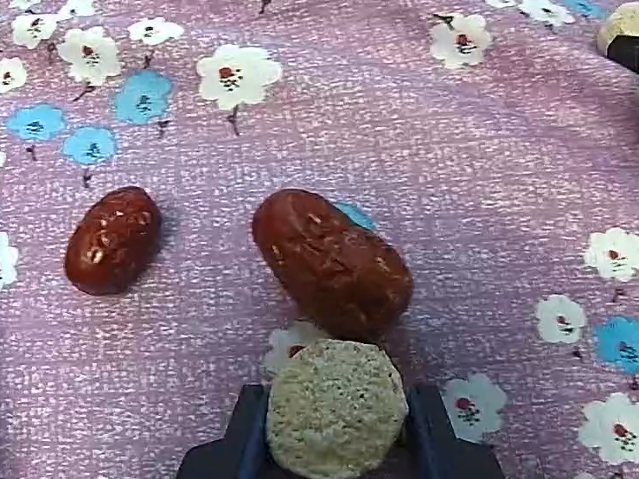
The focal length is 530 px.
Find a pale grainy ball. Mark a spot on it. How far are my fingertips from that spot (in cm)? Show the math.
Where the fingertips would meet: pixel (336, 402), depth ≈ 13.1 cm
Pale grainy ball: pixel (336, 424), depth ≈ 10.5 cm
Ahead = object depth - fingertip depth = 10.5 - 13.1 = -2.6 cm
Right of the fingertips ≈ 0.0 cm
Down from the fingertips ≈ -0.2 cm
Straight-line distance = sqrt(ahead^2 + right^2 + down^2) = sqrt((-2.6)^2 + 0.0^2 + (-0.2)^2) = 2.6 cm
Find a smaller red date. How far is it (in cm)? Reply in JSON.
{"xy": [114, 241], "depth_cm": 12.7}
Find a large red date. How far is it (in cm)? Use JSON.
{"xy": [332, 263], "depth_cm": 12.3}
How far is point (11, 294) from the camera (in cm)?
13.3
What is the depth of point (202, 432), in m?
0.123
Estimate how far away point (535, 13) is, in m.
0.216
